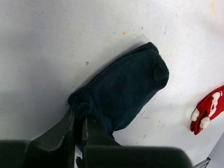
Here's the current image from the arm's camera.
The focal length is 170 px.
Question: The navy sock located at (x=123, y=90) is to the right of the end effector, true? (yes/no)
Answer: yes

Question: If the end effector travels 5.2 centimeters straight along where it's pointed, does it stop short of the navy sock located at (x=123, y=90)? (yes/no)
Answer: no

